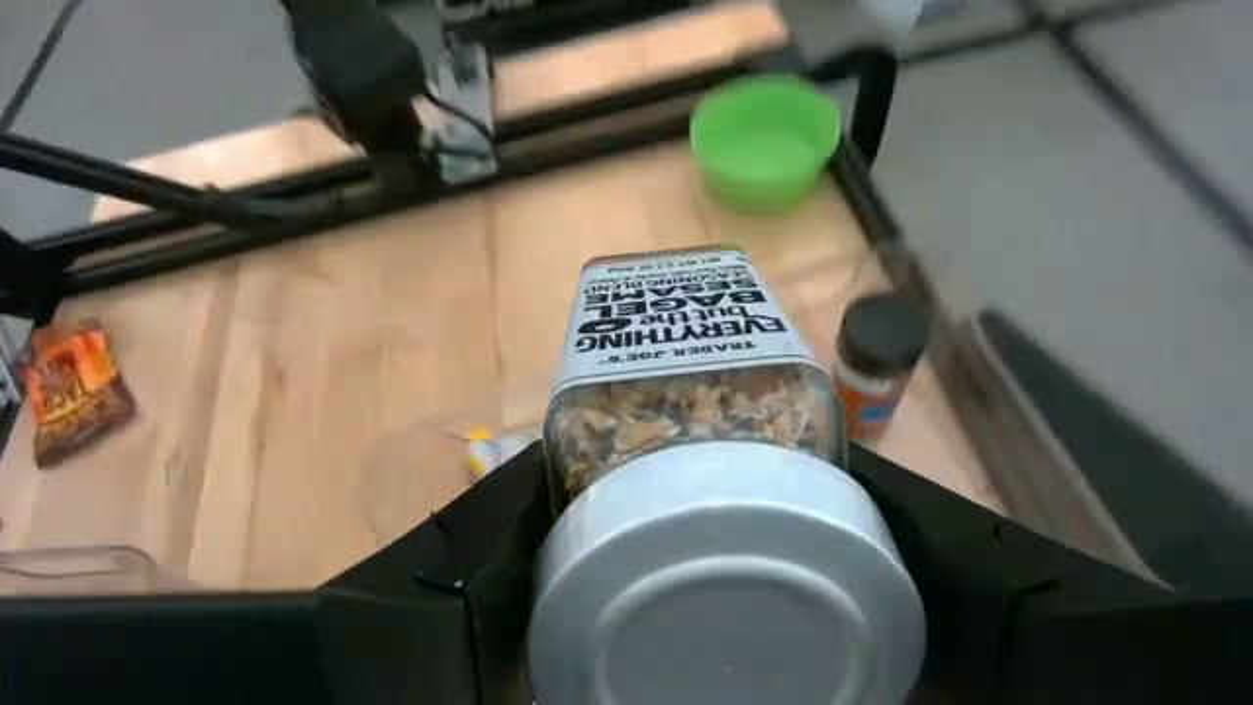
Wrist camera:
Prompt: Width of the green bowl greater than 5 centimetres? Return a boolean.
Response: true

